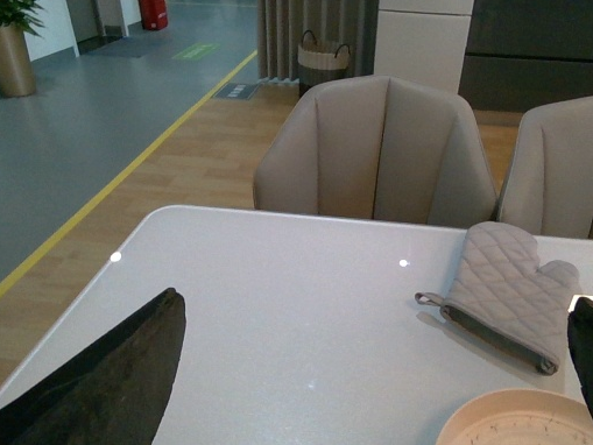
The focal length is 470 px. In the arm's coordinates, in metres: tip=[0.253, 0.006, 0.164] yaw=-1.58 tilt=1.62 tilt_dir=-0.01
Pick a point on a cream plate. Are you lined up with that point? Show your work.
Cream plate: at (519, 442)
Going straight down, the gripper lands: below the picture
Offset right in the picture ~ 0.176 m
Offset up in the picture ~ 0.203 m
Picture right, in the arm's axes = (cos(yaw), sin(yaw)) = (cos(-1.58), sin(-1.58)) = (-0.009, -1.000)
Picture up, in the arm's axes = (-sin(yaw), cos(yaw)) = (1.000, -0.009)
Move = offset right * picture right + offset up * picture up = 0.176 * (-0.009, -1.000) + 0.203 * (1.000, -0.009) = (0.201, -0.178) m
Goal = tip + move = (0.253, 0.006) + (0.201, -0.178) = (0.454, -0.172) m
Distance to move = sqrt(0.201**2 + (-0.178)**2) = 0.268 m
Lined up (within 0.02 m)? 0.268 >= 0.02, so no
